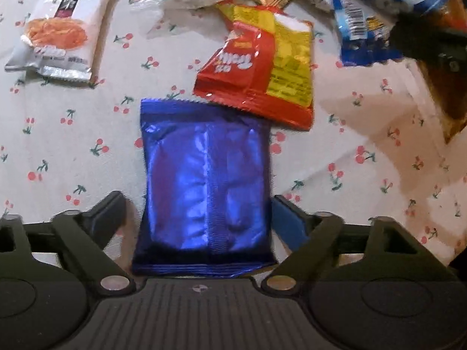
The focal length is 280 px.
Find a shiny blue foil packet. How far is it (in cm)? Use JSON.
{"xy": [207, 214], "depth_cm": 13.6}
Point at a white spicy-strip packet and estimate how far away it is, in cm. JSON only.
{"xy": [59, 40], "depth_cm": 17.2}
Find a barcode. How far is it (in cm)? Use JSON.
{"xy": [358, 31], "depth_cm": 17.9}
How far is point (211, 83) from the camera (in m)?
0.16
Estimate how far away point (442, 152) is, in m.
0.17
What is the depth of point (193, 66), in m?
0.19
